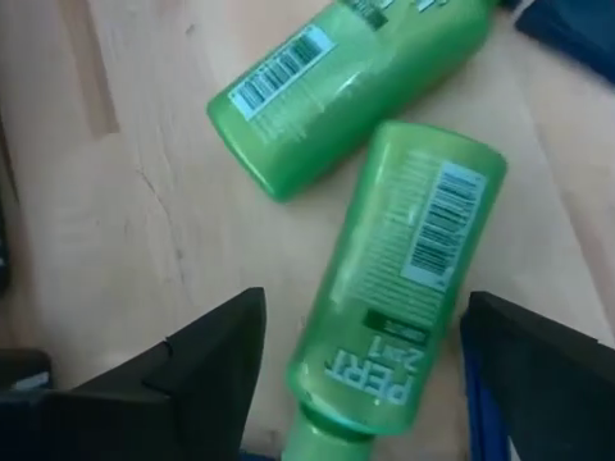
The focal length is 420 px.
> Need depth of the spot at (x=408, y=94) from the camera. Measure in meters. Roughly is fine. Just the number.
0.12
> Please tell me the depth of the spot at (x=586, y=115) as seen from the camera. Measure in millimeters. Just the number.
125
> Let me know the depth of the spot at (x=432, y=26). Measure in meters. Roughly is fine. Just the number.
0.11
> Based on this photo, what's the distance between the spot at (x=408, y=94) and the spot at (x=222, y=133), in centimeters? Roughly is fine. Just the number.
5
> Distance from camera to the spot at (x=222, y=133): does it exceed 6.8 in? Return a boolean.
False
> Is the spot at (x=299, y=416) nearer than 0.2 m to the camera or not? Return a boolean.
True
